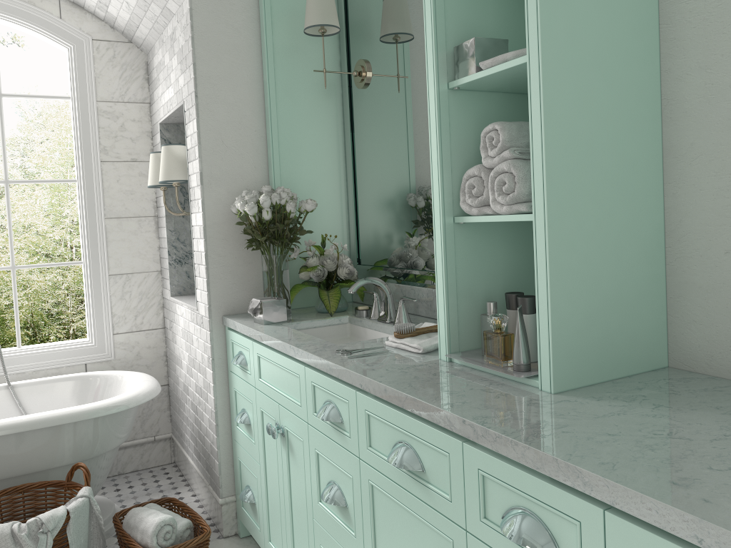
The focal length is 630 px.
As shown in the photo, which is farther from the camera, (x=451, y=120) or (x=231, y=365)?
(x=231, y=365)

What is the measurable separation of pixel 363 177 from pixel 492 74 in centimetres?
158

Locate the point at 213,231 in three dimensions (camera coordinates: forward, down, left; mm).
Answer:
(3179, -80, 766)

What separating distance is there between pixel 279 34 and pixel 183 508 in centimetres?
241

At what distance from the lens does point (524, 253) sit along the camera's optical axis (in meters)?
2.12

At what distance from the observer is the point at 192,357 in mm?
3572

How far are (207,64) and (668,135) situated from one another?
2.23m

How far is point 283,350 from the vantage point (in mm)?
2457

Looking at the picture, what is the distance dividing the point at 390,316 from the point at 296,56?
149cm

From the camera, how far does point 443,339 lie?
199 centimetres

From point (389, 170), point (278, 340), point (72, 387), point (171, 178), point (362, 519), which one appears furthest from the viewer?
point (72, 387)

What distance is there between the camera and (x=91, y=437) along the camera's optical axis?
312cm

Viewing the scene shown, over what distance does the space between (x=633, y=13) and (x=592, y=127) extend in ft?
1.15

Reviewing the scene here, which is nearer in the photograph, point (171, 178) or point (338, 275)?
point (338, 275)

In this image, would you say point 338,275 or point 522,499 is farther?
point 338,275

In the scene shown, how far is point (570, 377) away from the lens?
1612mm

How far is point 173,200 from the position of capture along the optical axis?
13.1 ft

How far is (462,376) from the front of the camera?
1.80 metres

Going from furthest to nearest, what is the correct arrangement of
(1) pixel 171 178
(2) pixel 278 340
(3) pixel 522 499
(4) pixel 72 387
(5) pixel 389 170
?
(4) pixel 72 387 → (1) pixel 171 178 → (5) pixel 389 170 → (2) pixel 278 340 → (3) pixel 522 499

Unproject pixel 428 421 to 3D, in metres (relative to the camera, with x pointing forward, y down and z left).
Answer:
(1.62, 0.44, -0.16)

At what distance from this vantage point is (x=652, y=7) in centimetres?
173

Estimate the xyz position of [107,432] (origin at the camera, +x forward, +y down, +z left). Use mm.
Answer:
(3186, 934, 1300)

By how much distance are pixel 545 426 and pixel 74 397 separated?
3.19 meters
